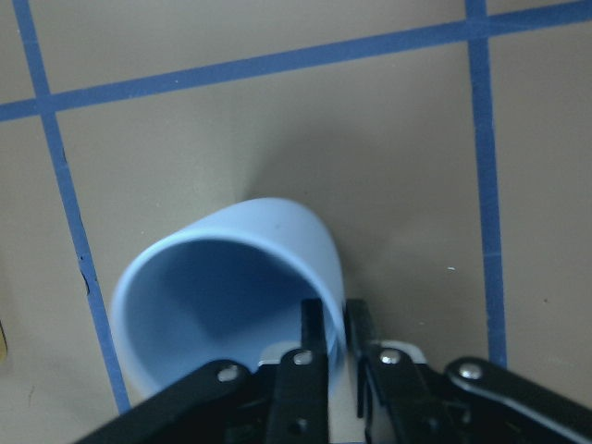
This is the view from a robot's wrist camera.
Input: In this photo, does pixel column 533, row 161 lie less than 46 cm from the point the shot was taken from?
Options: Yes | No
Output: Yes
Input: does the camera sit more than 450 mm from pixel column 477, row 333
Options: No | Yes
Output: No
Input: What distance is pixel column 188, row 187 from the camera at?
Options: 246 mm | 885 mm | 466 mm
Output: 246 mm
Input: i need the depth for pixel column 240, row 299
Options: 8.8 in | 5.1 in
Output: 8.8 in
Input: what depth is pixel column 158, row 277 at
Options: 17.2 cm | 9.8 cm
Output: 17.2 cm
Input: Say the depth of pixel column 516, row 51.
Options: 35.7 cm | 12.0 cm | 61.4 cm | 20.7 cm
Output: 20.7 cm
